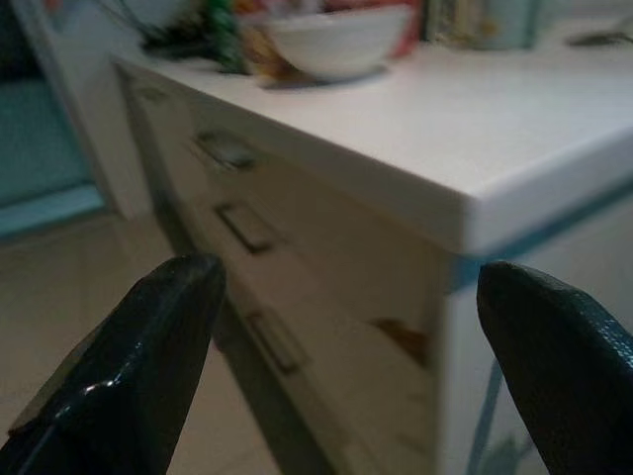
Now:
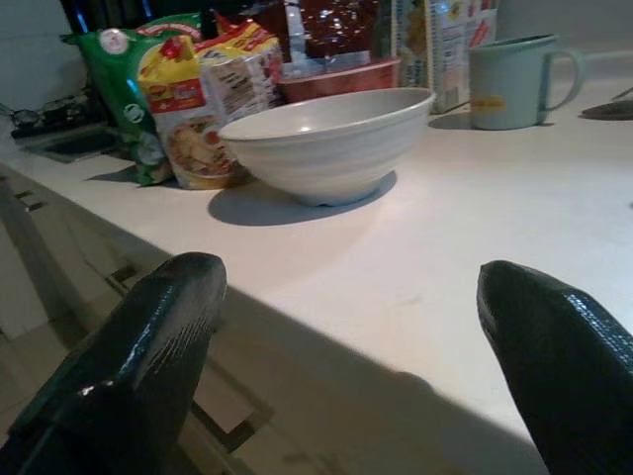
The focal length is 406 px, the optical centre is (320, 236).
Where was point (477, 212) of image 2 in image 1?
[412, 86]
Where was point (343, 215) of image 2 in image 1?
[334, 86]
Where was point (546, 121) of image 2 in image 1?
[533, 46]
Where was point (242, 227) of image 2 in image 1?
[272, 90]
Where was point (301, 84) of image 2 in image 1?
[338, 1]
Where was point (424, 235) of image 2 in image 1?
[370, 93]
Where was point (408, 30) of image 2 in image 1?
out of view
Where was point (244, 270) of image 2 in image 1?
[260, 104]
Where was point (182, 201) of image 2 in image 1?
[244, 81]
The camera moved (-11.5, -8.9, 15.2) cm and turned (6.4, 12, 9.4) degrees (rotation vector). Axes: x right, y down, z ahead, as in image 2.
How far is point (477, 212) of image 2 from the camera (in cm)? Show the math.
In image 1: (412, 86)
Lens distortion: small
With the camera's turn undone = (412, 86) rotated by (-6.4, -12, -9.4) degrees = (304, 132)
Parallax in x = 304 − 477 = -173 px
Pixels from centre = 304 − 320 = -16 px
Depth = (focal length × move right − pixels from centre × move ahead) ÷ parallax = (406 × (-11.5) − (-16) × 15.2) ÷ (-173) = (-4669 − (-243.2)) ÷ (-173) = -4425.8 ÷ (-173) = 25.6 cm
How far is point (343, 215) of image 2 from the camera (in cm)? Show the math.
In image 1: (334, 86)
Lens distortion: small
With the camera's turn undone = (334, 86) rotated by (-6.4, -12, -9.4) degrees = (229, 140)
Parallax in x = 229 − 343 = -114 px
Pixels from centre = 229 − 320 = -91 px
Depth = (focal length × move right − pixels from centre × move ahead) ÷ parallax = (406 × (-11.5) − (-91) × 15.2) ÷ (-114) = (-4669 − (-1383.2)) ÷ (-114) = -3285.8 ÷ (-114) = 28.8 cm
